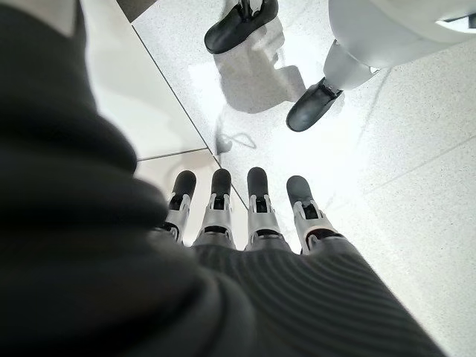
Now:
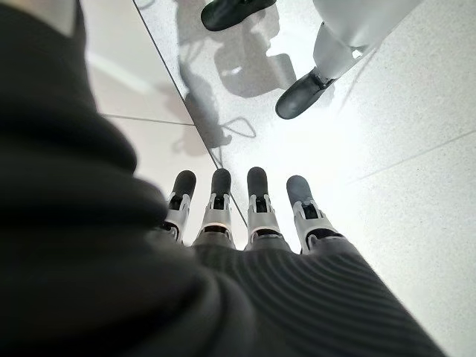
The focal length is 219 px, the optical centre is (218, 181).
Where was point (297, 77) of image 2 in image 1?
[306, 88]
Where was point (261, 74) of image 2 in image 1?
[268, 89]
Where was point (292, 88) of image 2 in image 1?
[302, 99]
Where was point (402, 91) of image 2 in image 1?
[416, 92]
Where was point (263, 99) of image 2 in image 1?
[272, 113]
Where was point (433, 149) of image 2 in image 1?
[455, 148]
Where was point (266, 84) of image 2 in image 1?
[274, 98]
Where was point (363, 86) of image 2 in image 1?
[374, 91]
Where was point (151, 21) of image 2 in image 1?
[154, 49]
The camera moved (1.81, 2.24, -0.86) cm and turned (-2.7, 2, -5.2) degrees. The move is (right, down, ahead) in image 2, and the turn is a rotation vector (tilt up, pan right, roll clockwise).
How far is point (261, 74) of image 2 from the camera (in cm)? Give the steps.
Same point in image 1: (268, 89)
Lens distortion: small
With the camera's turn undone = (268, 89) rotated by (2.7, -2, 5.2) degrees = (270, 82)
Shift in x = 270 - 261 = 9 px, too small to triangulate
Estimated depth ≈ 51.3 cm
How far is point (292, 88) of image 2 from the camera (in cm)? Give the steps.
Same point in image 1: (302, 99)
Lens distortion: small
With the camera's turn undone = (302, 99) rotated by (2.7, -2, 5.2) degrees = (302, 96)
Shift in x = 302 - 292 = 10 px
Pixels from centre = 302 - 218 = 84 px
Depth = (focal length * move right - pixels from centre * move ahead) / shift = (219 * 1.81 - 84 * (-0.86)) / 10 = (396.39 - (-72.24)) / 10 = 468.63 / 10 = 46.9 cm
